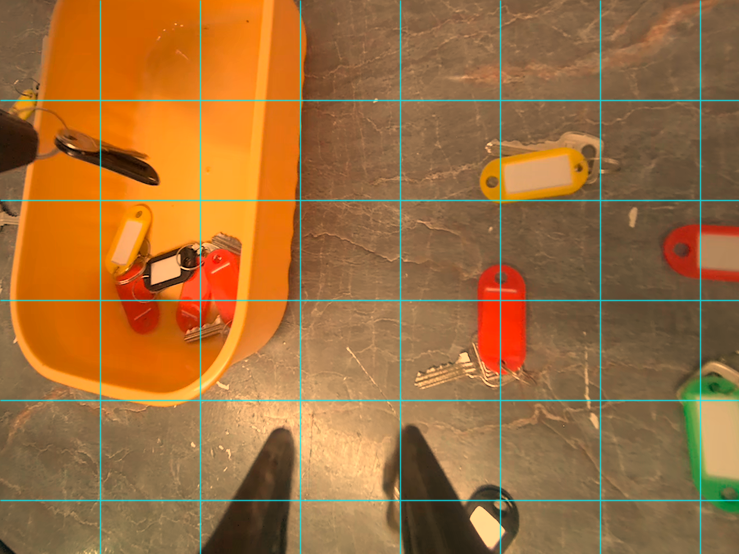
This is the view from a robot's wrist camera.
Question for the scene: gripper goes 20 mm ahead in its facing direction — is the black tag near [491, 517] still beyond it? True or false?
True
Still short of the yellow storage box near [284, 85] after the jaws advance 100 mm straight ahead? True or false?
True
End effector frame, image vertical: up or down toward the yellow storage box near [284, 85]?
Up
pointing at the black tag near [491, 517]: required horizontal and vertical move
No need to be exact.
Right by 69 mm, down by 108 mm
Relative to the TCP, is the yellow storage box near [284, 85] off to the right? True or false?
False
